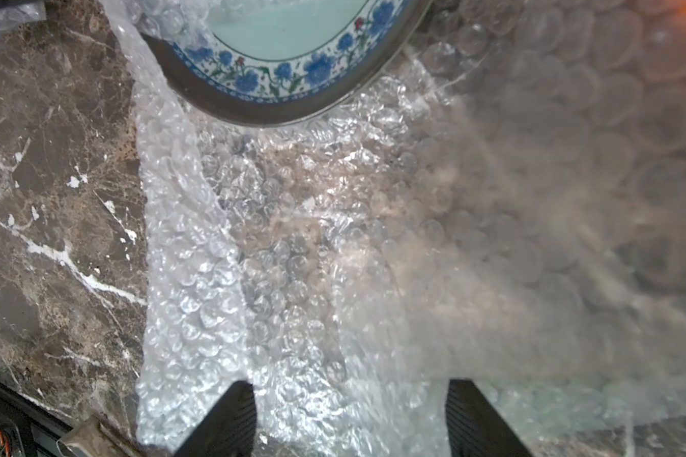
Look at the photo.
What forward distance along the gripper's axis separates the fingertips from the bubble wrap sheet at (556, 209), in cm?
4.1 cm
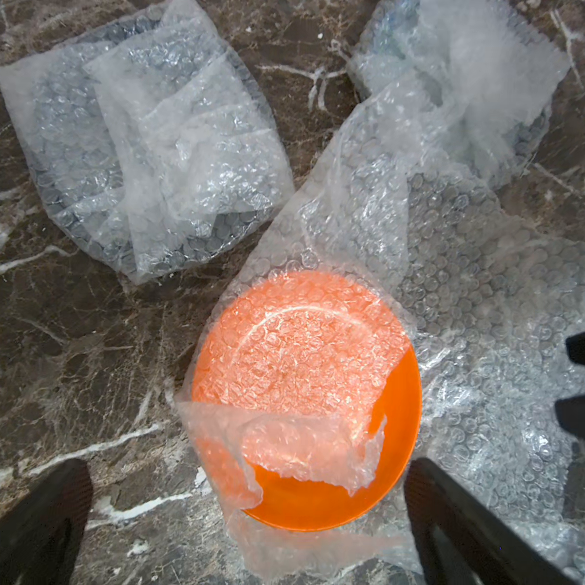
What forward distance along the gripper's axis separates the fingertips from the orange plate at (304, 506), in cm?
6.4 cm
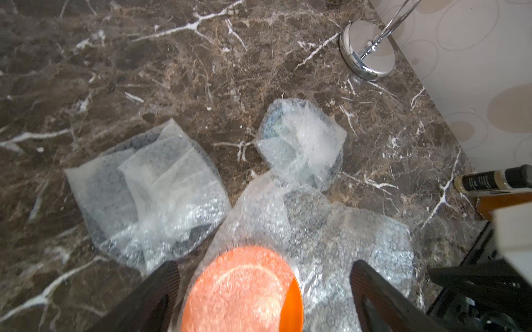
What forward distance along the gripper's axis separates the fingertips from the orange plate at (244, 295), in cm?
8.0 cm
